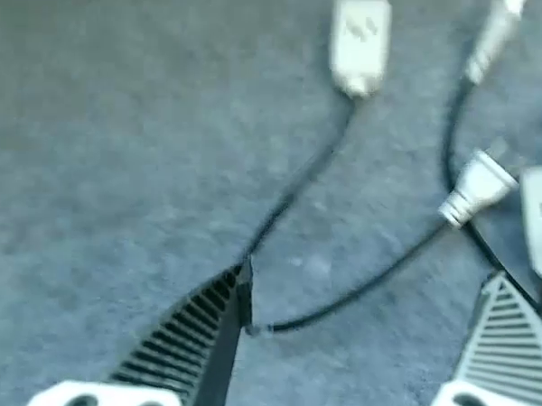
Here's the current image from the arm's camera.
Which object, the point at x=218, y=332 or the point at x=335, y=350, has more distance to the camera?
The point at x=335, y=350
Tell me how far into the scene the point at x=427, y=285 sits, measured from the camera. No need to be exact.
8 in
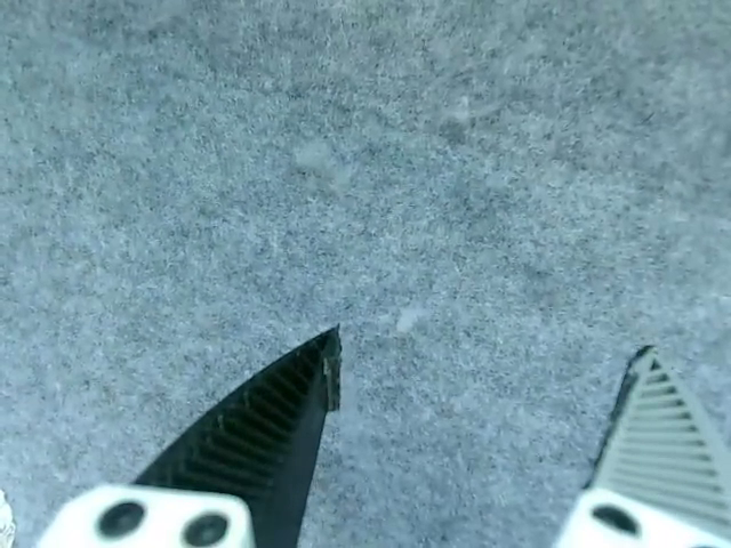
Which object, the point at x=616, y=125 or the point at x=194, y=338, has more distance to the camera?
The point at x=194, y=338
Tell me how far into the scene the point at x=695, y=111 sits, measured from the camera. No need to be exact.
6 in
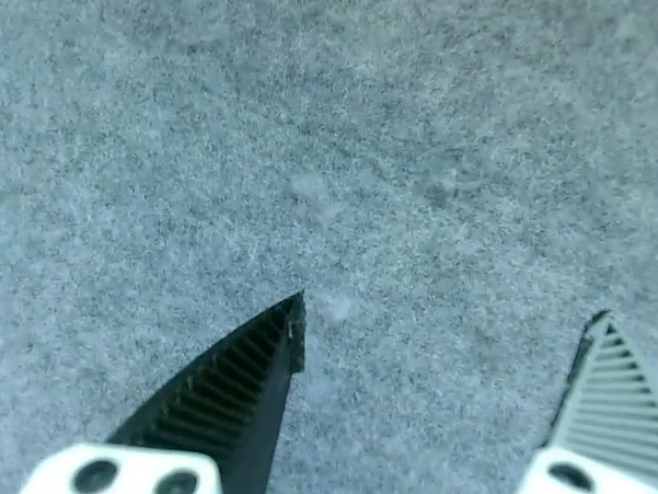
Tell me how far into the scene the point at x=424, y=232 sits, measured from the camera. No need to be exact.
7 in
